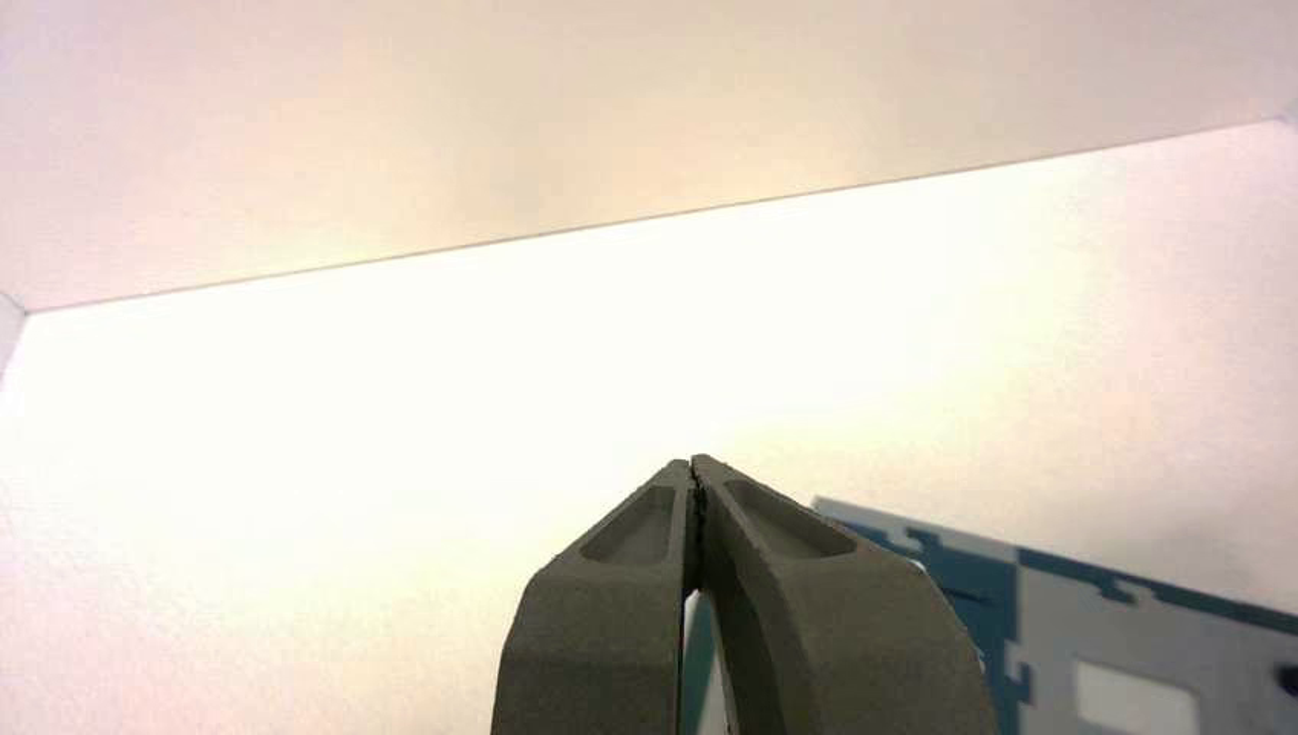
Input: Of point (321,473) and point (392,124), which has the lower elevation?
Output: point (321,473)
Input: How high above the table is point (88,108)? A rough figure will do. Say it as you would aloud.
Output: six inches
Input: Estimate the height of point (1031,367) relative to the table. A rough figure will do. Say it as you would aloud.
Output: zero inches
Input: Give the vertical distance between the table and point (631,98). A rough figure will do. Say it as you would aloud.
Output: five inches
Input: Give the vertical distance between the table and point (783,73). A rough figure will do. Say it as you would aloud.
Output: five inches
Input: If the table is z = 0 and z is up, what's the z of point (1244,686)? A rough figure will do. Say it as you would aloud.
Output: four inches
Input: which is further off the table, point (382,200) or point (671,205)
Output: point (382,200)
